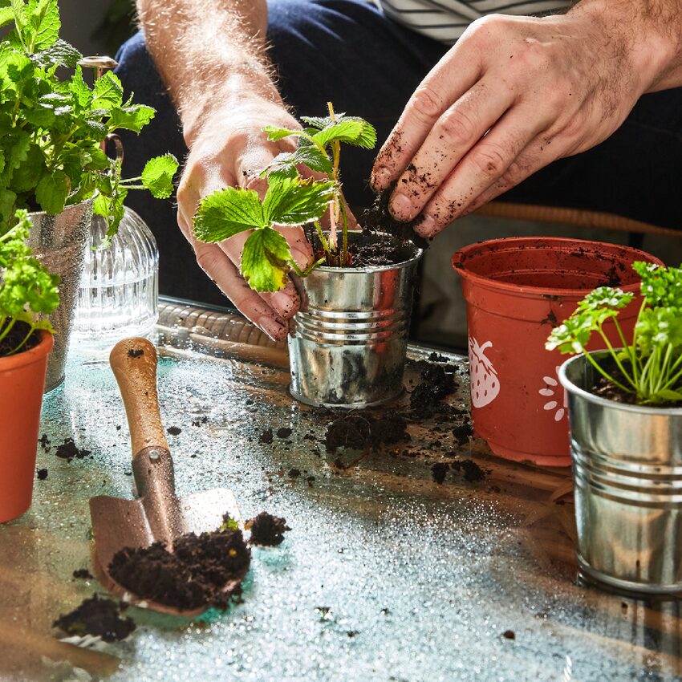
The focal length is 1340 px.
What is the distance between the camera and the galvanized metal pot seen at x=64, y=263? Use mm.
Answer:
790
Say whether point x=647, y=166 sits closer to the lens than the garden trowel does. Reply YES or NO.
Answer:
NO
Which has the lower depth value, the small tin planter seen at x=353, y=334 or point x=675, y=200?
Answer:
small tin planter seen at x=353, y=334
